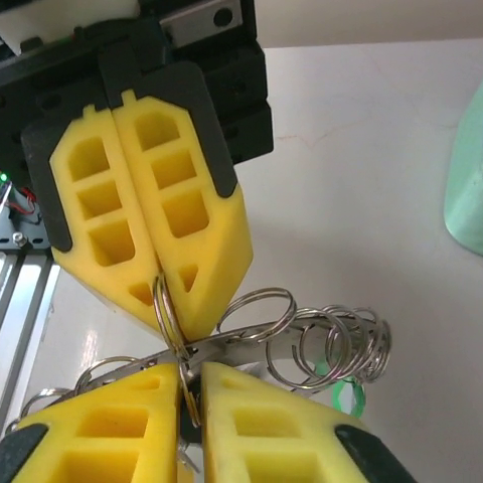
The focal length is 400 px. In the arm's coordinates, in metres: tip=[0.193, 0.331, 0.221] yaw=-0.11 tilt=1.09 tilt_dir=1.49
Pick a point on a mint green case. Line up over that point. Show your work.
Mint green case: pixel (477, 195)
Where the gripper would land: (207, 474)
Gap right in the picture ≈ 0.219 m
Gap up in the picture ≈ 0.187 m
Picture right, in the arm's axes = (cos(yaw), sin(yaw)) = (cos(-0.11), sin(-0.11)) = (0.994, -0.110)
Picture up, in the arm's axes = (-sin(yaw), cos(yaw)) = (0.110, 0.994)
Move = gap right × picture right + gap up × picture up = 0.219 × (0.994, -0.110) + 0.187 × (0.110, 0.994) = (0.238, 0.162) m
Target = tip + move = (0.193, 0.331) + (0.238, 0.162) = (0.431, 0.493) m
Distance to move = √(0.238² + 0.162²) = 0.288 m
Lined up already (within 0.02 m)? 0.288 ≥ 0.02, so no
